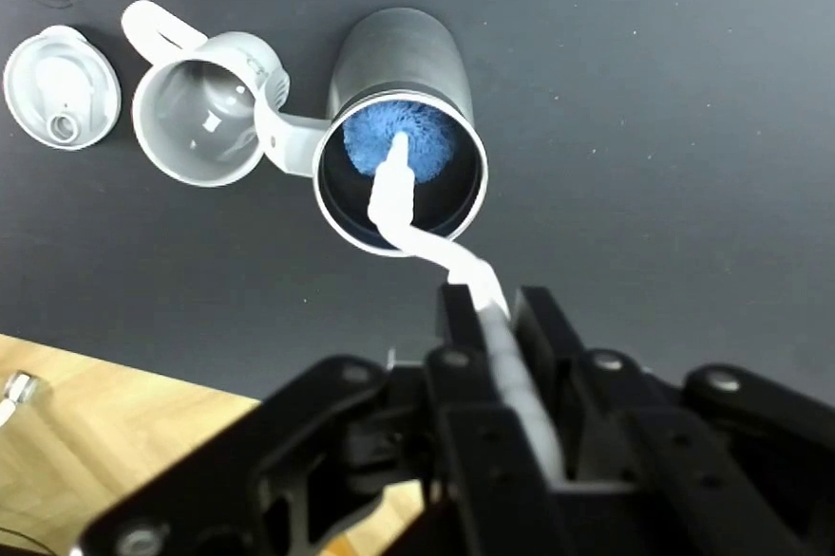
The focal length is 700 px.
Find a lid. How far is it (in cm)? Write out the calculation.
Location: (60, 82)
Endpoints: (23, 128), (99, 52)
Apparent size = sqrt((99 - 23)^2 + (128 - 52)^2) = 107 px
Actual size ≈ 8.7 cm
Depth = focal length * actual size / apparent size = 700 * 8.7 / 107 = 56.9 cm
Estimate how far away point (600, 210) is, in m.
0.590
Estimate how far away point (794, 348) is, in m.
0.651
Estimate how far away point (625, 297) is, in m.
0.628
